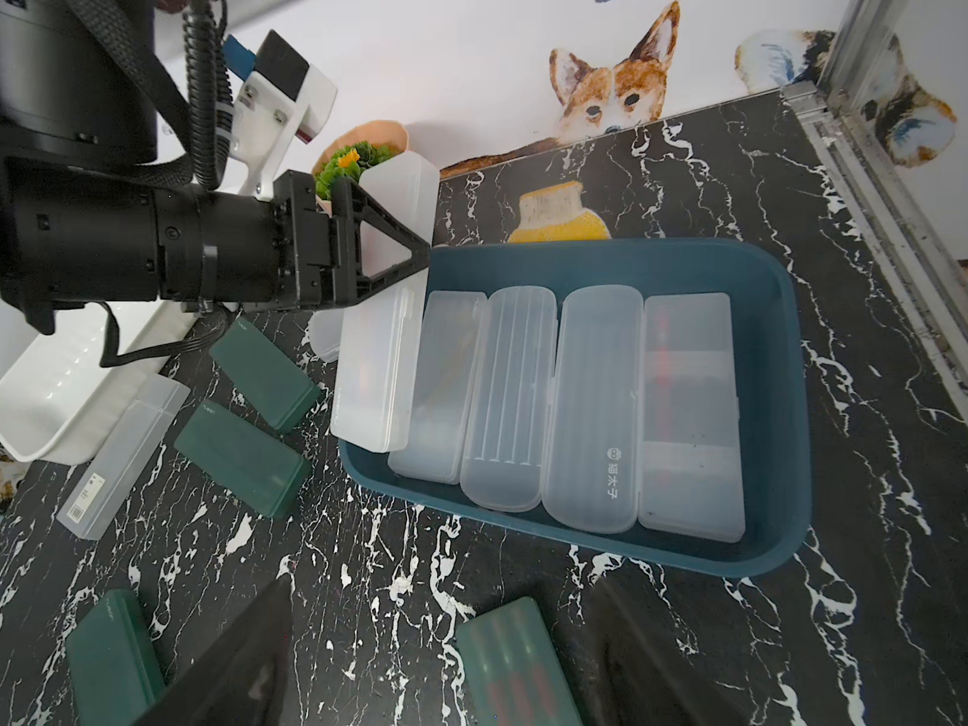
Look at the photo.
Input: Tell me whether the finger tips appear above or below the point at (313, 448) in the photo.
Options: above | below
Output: below
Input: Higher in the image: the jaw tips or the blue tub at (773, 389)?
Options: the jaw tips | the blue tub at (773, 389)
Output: the blue tub at (773, 389)
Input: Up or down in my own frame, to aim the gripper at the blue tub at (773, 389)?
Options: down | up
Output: down
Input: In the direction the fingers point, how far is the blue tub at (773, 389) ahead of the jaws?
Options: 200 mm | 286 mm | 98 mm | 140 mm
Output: 200 mm
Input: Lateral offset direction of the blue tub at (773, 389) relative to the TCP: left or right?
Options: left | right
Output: right
